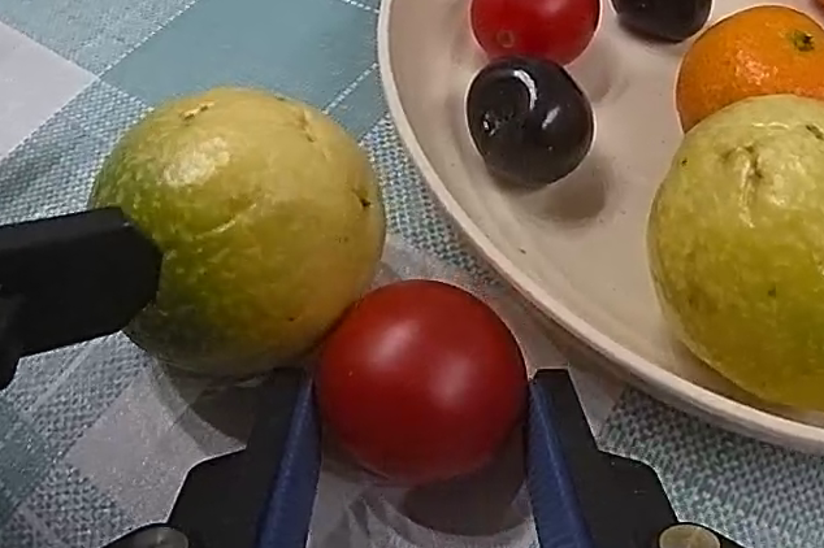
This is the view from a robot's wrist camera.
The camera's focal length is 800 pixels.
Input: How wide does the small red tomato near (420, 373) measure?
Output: 30 millimeters
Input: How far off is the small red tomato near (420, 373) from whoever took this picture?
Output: 110 millimeters
